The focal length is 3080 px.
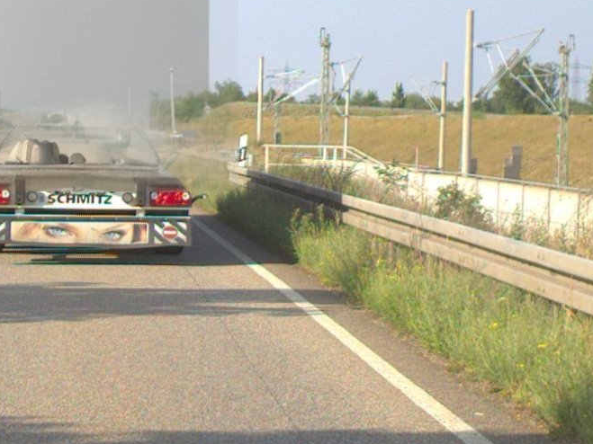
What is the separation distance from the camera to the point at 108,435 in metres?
15.0

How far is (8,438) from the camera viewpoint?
14.7 m

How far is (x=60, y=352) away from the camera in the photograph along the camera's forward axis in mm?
20083

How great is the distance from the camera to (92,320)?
2358 cm

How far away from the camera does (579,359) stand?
16.3 metres

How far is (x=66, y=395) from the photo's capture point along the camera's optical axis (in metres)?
17.1

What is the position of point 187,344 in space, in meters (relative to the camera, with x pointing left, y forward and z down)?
(0.75, 21.11, 0.83)

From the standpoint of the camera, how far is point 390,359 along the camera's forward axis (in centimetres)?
2003

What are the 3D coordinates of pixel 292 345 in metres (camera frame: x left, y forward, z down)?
(0.03, 21.35, 0.85)

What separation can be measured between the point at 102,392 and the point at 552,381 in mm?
2796

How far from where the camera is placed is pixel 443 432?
15279 millimetres

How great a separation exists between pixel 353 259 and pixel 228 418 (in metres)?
12.4

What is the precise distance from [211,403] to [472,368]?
2.87 m

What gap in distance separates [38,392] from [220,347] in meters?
3.65

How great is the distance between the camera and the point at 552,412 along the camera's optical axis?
16.4m

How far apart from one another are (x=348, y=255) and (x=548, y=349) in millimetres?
12593

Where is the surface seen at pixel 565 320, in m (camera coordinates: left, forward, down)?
(-1.59, 18.45, 0.58)
